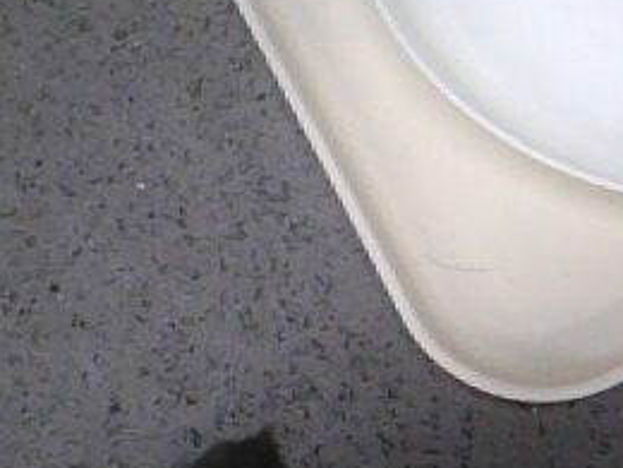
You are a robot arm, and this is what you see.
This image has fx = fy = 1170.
I want to know how far the point at (25,279) is from the camera. Give it in mm. Reply in plain English.
=> The distance between the camera and the point at (25,279) comes out to 289 mm.
Say how far the point at (506,414) is from the point at (63,289). Give it in mm. Reply in plain English.
=> The 3D distance between the point at (506,414) and the point at (63,289) comes to 108 mm.
camera to the point at (231,94) longer than camera to the point at (506,414)?
=> Yes
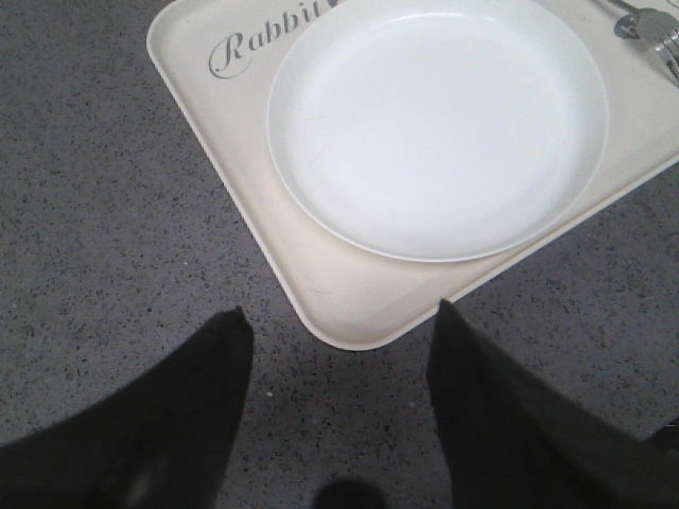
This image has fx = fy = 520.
I want to know how far the point at (146,481) is from the camera. Give it in mm. Reply in plain English.
=> The distance between the camera and the point at (146,481) comes out to 72 mm.
Say how far the point at (398,326) is from the point at (473,181). Give it in mm. Reply in plain English.
=> The 3D distance between the point at (398,326) and the point at (473,181) comes to 91 mm.
camera to the point at (20,176) longer than camera to the point at (415,349)?
=> Yes
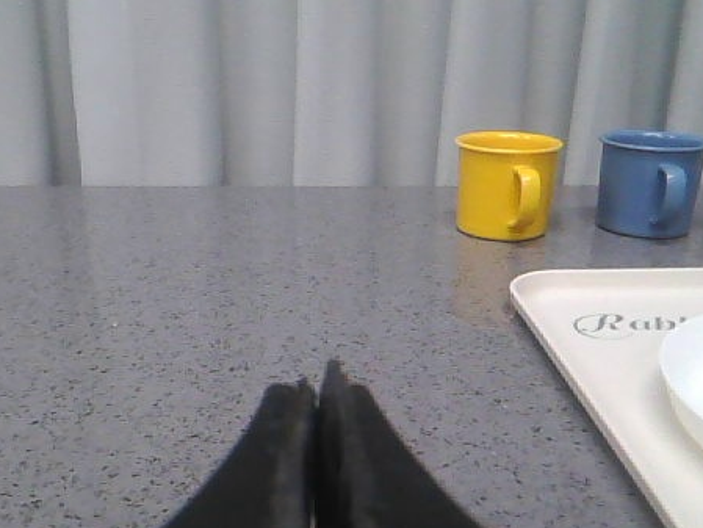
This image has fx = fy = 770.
I want to know how far the point at (686,82) is from the camera. Give it in mm. Reply in plain English.
=> The distance between the camera and the point at (686,82) comes out to 727 mm.
Say how far the point at (426,5) is from the point at (118,99). Give it in mm. Reply in plain English.
=> The 3D distance between the point at (426,5) and the point at (118,99) comes to 291 mm.
camera to the point at (426,5) longer than camera to the point at (542,278)?
=> Yes
